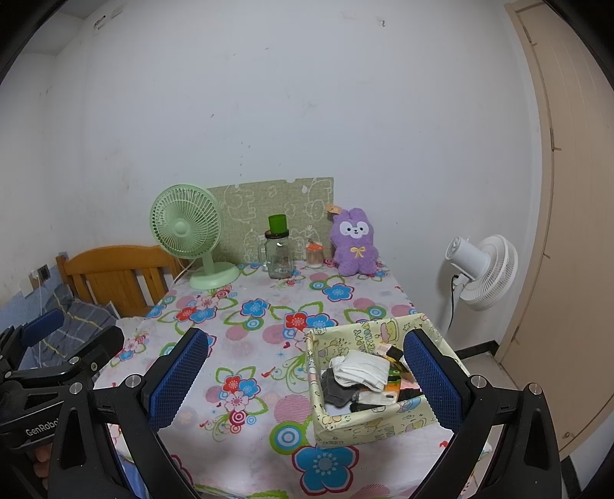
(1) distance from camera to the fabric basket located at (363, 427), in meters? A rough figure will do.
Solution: 0.21 m, roughly.
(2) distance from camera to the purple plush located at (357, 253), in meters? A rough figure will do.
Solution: 0.68 m, roughly.
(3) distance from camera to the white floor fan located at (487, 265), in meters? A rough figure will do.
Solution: 0.63 m, roughly.
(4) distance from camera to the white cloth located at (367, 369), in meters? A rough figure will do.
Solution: 0.26 m, roughly.
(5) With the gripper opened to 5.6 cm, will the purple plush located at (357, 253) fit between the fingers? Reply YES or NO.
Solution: NO
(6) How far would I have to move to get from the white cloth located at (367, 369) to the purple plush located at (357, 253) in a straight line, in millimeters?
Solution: Estimated: 453 mm.
